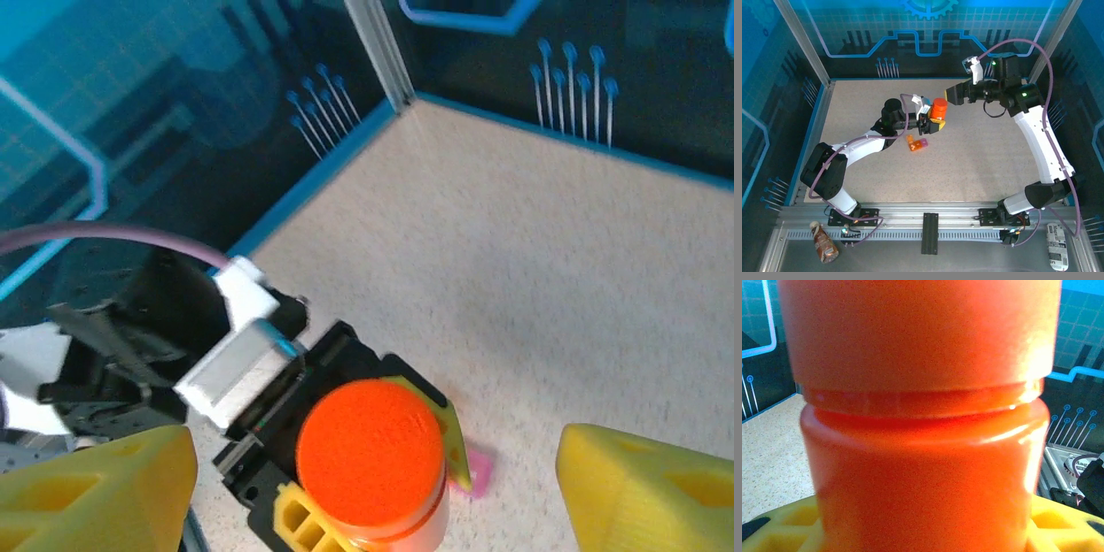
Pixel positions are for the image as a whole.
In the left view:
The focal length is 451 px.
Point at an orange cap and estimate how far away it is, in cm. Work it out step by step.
Pixel: (368, 451)
Edge pixels: (318, 501), (425, 404)
Span in pixels = √((425 − 318)² + (501 − 404)²) = 144 px
True span ≈ 4.7 cm
Depth = focal length × true span / span in pixels = 451 × 4.7 / 144 = 14.7 cm
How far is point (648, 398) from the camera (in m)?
0.43
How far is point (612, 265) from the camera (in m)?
0.51
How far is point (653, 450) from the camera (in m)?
0.08
